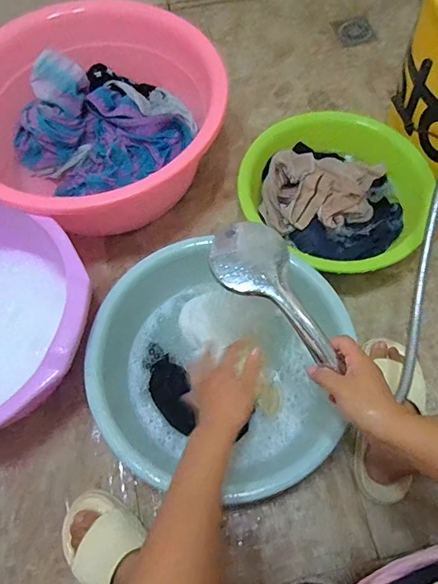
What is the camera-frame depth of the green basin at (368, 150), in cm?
80.6
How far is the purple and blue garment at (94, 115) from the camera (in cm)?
85.2
